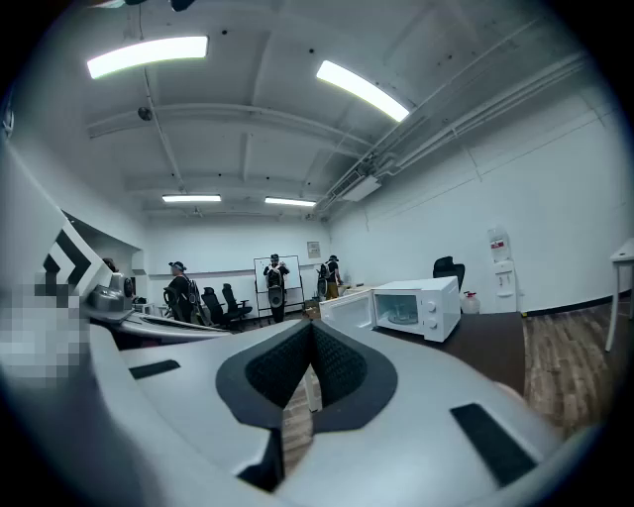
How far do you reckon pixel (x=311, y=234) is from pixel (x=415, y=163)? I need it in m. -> 3.632 m
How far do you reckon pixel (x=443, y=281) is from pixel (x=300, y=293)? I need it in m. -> 3.982 m
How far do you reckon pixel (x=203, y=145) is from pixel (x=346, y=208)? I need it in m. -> 3.912 m
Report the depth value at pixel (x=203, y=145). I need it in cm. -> 196.3 cm
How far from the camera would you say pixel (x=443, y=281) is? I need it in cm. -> 62.0 cm
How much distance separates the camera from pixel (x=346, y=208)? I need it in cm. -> 449.6 cm
